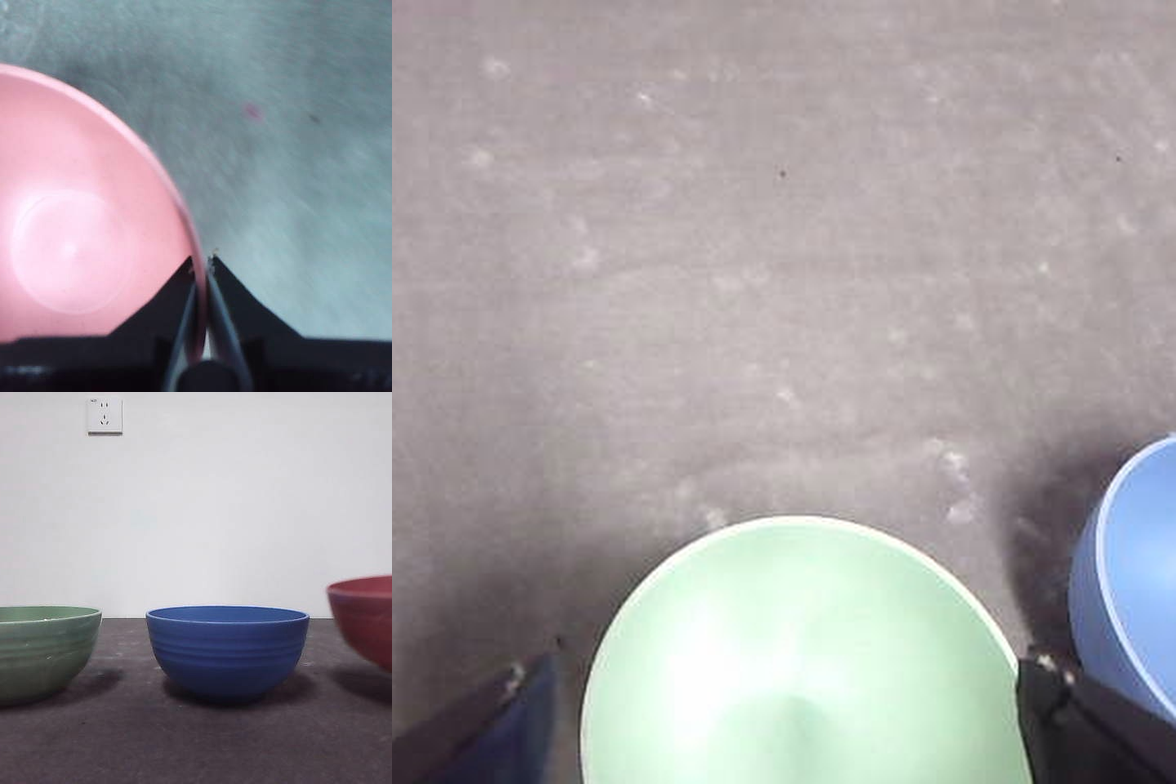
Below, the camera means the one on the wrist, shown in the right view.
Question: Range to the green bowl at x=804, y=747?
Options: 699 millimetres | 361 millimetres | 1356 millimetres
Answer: 361 millimetres

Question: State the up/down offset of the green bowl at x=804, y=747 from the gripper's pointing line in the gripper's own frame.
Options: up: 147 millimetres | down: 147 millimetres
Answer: down: 147 millimetres

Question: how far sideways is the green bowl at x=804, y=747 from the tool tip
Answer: right: 6 millimetres

